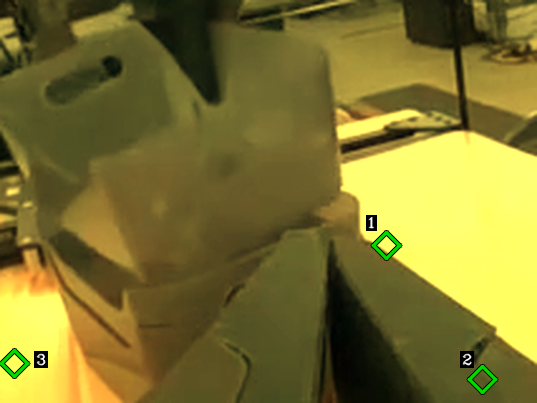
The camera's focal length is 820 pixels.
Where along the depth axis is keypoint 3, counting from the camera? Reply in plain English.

The distance between the lens and keypoint 3 is 55.8 centimetres.

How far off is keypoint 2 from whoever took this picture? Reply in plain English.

Keypoint 2 appears at a camera distance of 6.9 centimetres.

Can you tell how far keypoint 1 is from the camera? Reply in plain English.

Looking through the camera, keypoint 1 is about 56.5 centimetres away.

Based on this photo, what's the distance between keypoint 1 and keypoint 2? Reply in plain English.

The Euclidean distance from keypoint 1 to keypoint 2 measures 50.0 centimetres.

